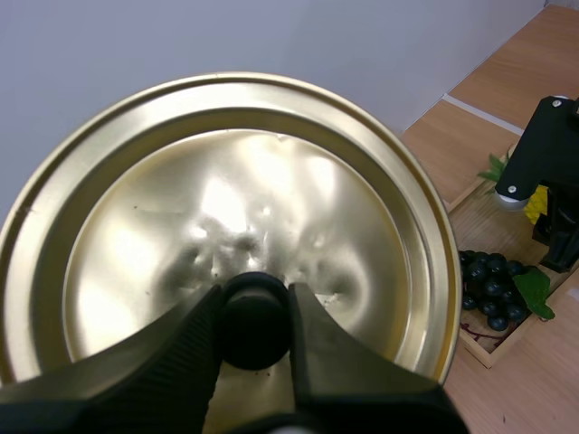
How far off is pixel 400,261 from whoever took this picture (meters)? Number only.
0.170

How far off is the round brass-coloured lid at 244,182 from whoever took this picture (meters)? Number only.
0.164

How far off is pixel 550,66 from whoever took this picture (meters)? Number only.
0.557

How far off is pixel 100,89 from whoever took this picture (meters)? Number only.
0.265

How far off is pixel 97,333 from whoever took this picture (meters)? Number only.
0.151

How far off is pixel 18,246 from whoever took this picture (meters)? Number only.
0.142

